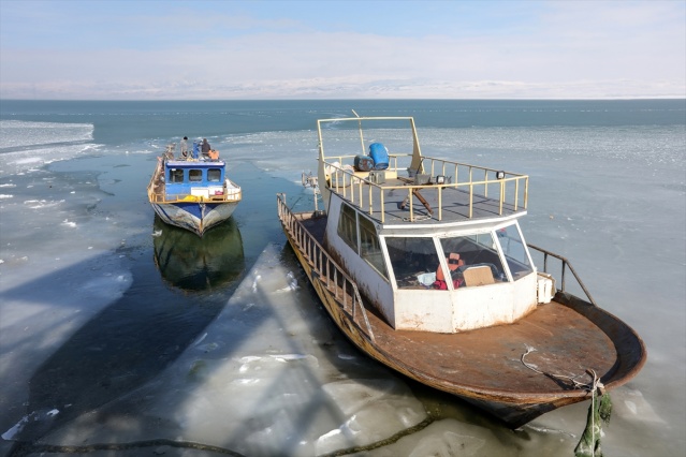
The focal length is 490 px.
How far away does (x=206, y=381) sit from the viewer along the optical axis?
31.0 ft

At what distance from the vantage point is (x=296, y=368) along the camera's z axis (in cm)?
977

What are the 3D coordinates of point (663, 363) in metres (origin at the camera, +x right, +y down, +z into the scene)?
(6.37, 2.68, 9.76)

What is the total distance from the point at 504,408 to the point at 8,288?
44.8 feet

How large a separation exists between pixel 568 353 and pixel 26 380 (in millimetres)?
10099

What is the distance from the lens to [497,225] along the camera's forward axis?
360 inches

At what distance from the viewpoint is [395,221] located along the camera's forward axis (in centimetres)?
881

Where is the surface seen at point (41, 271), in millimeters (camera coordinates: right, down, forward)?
(-9363, 1350, 15250)

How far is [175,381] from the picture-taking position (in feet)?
31.2

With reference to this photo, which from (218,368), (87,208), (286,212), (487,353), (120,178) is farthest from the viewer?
(120,178)

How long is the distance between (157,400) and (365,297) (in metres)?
4.36

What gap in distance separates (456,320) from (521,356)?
3.95 feet

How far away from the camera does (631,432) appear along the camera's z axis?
7992 millimetres

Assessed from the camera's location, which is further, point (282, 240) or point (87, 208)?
point (87, 208)

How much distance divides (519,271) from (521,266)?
7.5 inches

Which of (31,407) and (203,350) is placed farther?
(203,350)

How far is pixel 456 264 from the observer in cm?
899

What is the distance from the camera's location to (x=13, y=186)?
29.5 m

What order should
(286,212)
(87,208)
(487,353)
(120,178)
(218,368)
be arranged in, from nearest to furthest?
(487,353) → (218,368) → (286,212) → (87,208) → (120,178)

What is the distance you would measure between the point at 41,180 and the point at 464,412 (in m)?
32.1

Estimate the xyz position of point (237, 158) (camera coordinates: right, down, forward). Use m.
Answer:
(-8.92, -5.96, 41.66)

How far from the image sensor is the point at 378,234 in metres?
9.02

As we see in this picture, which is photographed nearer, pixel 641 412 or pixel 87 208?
pixel 641 412
